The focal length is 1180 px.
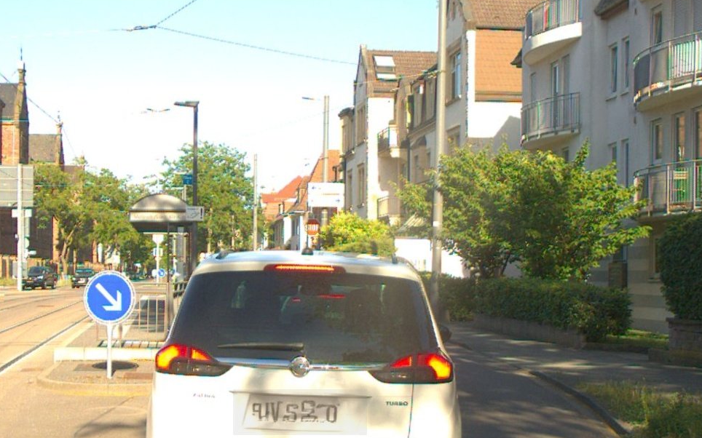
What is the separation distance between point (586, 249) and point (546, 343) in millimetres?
5353

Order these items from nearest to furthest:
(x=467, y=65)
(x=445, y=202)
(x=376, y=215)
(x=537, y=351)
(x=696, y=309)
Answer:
(x=696, y=309)
(x=537, y=351)
(x=445, y=202)
(x=467, y=65)
(x=376, y=215)

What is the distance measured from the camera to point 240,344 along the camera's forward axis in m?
6.26

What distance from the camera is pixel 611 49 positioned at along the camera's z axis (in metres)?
35.5

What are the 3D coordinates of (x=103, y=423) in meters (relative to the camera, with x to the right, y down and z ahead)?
(-2.44, 1.92, 11.42)

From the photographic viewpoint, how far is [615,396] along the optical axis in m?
14.3

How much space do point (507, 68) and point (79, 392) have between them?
39.1 m

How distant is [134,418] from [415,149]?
50451 mm

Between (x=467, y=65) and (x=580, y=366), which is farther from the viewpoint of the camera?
(x=467, y=65)

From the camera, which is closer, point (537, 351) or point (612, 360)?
point (612, 360)

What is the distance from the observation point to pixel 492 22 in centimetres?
5133

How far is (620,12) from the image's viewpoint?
34633 millimetres

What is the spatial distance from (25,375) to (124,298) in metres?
2.65

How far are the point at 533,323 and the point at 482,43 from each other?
25882 mm

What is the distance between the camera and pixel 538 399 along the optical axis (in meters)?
15.1

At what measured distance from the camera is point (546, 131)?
123 ft

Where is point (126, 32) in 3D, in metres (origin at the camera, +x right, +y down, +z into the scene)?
(-4.08, -3.23, 21.21)

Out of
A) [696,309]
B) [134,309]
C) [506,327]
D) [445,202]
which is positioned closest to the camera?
[134,309]

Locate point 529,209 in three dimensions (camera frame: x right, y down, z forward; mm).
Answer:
(4424, -227, 29830)

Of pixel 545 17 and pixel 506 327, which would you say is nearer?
pixel 506 327

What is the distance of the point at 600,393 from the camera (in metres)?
14.9

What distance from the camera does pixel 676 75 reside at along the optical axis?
28028 millimetres

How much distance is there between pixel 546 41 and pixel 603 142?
4058mm
